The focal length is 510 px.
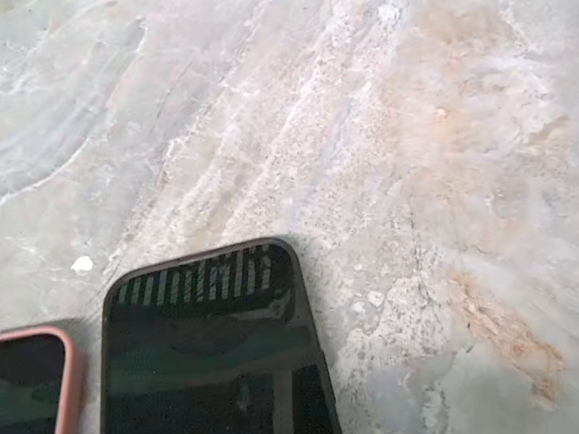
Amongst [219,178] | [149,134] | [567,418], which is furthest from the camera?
[149,134]

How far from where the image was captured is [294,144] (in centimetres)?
25.3

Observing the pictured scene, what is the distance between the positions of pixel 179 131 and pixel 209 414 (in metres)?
0.147

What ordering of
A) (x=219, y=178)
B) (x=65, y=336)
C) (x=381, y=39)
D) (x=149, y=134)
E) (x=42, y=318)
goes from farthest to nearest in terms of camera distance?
(x=381, y=39), (x=149, y=134), (x=219, y=178), (x=42, y=318), (x=65, y=336)

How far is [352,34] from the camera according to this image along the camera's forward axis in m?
0.304

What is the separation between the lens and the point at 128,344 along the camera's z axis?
183mm

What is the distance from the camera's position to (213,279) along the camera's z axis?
0.195 meters

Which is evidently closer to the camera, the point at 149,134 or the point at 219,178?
the point at 219,178

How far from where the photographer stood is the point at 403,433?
0.164 m

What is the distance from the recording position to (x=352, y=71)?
0.284 metres

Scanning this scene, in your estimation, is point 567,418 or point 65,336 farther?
point 65,336

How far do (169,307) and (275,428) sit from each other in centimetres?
5.9

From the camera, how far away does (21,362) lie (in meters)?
0.183

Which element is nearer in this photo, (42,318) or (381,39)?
(42,318)

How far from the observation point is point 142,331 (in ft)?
0.608

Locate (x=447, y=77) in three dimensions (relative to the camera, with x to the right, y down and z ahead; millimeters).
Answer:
(86, -70, 271)

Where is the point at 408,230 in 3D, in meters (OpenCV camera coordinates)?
(0.051, 0.005, 0.212)

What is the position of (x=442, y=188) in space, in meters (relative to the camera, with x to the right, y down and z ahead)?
(0.069, -0.012, 0.225)

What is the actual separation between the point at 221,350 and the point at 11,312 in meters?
0.094

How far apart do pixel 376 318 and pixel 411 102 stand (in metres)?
0.120

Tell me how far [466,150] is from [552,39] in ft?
0.333

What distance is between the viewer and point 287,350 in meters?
0.173

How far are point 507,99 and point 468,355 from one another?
138 mm
